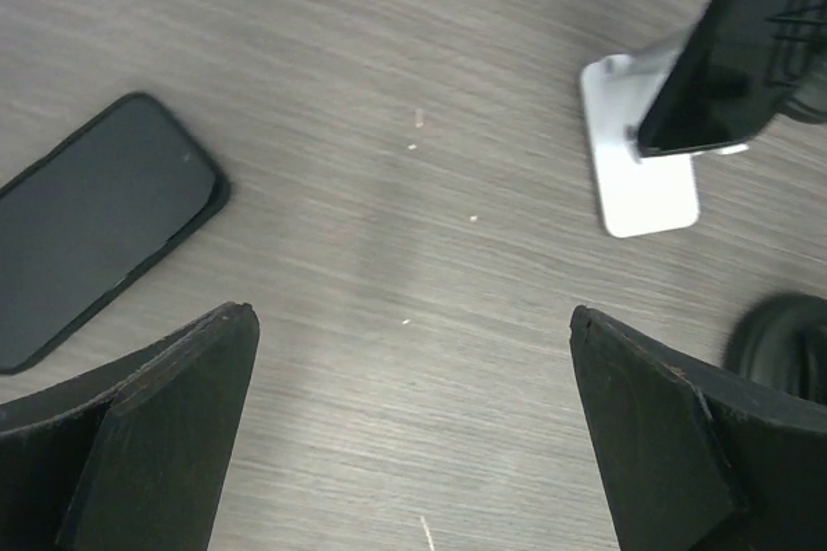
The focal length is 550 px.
Euclidean distance, fingertips → the white stand at 647,195?
A) 123mm
B) 970mm
C) 487mm
D) 245mm
Answer:
D) 245mm
How far forward is the phone, measured from the fingertips along where the gripper points?
A) 111mm
B) 212mm
Answer:
A) 111mm
If the gripper were to line up with the phone, would it shift left or right?
A) right
B) left
Answer:
B) left
